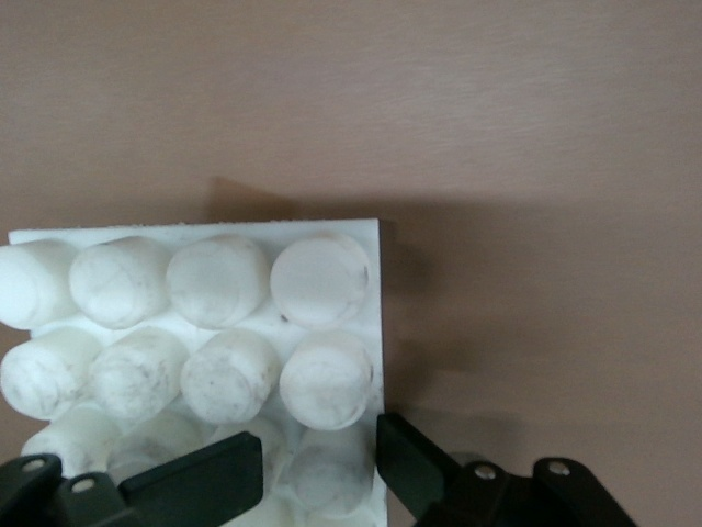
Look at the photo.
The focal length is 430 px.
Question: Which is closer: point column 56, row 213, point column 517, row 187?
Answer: Point column 517, row 187

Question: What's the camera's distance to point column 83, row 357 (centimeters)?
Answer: 13.1 cm

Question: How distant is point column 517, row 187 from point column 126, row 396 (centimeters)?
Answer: 13.0 cm

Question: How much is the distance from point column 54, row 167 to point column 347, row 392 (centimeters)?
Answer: 12.6 cm

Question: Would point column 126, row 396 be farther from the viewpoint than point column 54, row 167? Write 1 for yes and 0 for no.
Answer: 0

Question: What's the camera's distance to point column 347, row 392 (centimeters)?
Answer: 11.4 cm

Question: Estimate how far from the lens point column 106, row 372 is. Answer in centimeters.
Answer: 12.1 cm

